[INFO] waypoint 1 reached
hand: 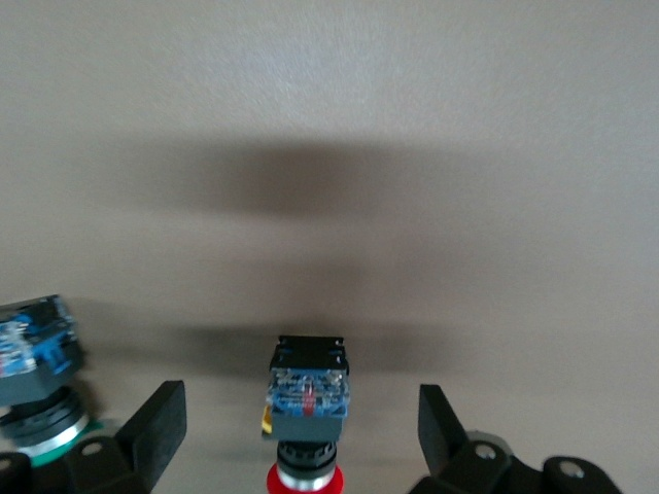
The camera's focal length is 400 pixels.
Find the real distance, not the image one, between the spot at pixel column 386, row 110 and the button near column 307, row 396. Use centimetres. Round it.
13 cm.
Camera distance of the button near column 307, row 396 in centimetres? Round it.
17 cm.
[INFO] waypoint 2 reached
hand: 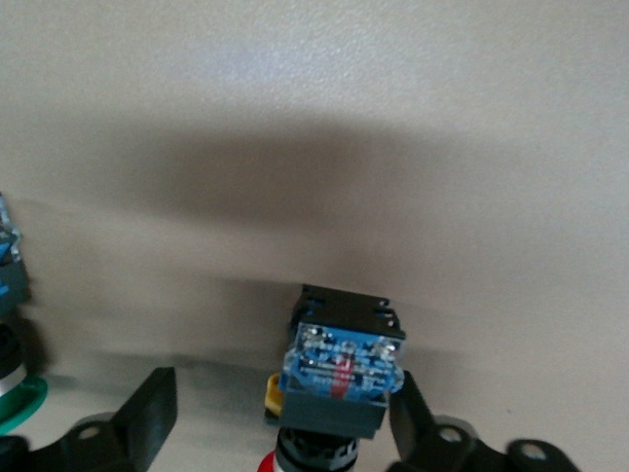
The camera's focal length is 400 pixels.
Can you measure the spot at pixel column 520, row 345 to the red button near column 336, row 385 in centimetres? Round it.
8 cm.
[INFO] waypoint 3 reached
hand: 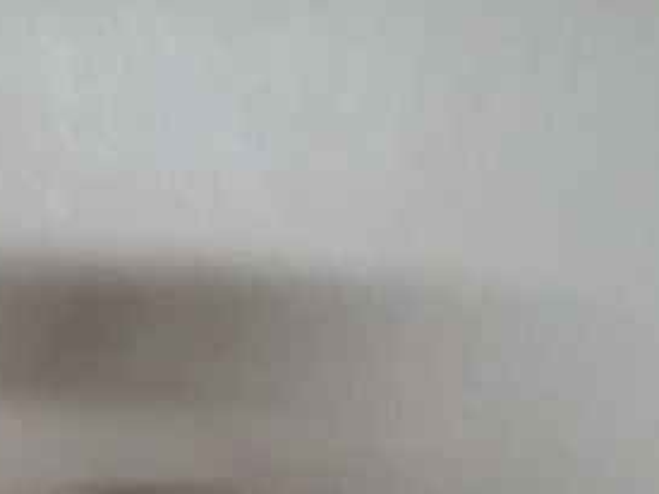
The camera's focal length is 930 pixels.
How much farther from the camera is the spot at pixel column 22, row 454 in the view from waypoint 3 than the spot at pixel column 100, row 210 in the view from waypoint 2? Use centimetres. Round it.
7 cm.
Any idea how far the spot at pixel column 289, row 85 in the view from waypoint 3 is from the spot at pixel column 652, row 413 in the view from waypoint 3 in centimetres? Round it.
12 cm.
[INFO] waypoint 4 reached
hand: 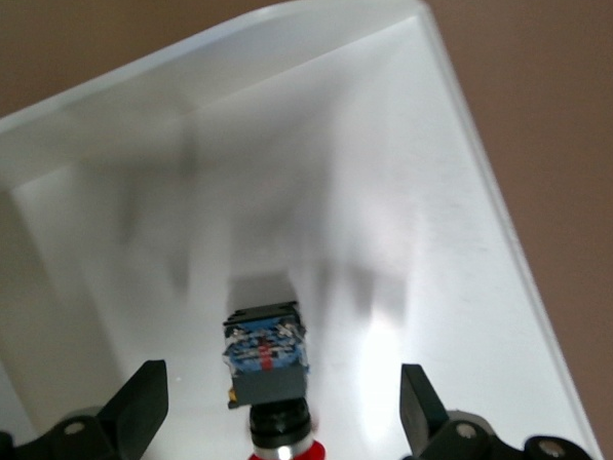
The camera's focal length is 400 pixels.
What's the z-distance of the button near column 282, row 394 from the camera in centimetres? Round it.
19 cm.
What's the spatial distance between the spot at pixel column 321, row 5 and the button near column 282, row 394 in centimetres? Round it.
18 cm.
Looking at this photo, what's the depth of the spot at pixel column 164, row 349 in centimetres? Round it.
22 cm.
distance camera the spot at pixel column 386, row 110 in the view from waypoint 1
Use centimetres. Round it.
17 cm.
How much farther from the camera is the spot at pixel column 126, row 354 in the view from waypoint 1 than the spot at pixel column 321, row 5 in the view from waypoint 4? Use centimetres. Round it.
3 cm.
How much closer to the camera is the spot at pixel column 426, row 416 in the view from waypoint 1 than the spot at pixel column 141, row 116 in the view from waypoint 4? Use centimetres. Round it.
6 cm.
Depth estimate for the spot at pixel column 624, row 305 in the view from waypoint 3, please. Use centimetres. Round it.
23 cm.
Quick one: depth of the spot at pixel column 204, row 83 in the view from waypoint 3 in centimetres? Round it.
21 cm.
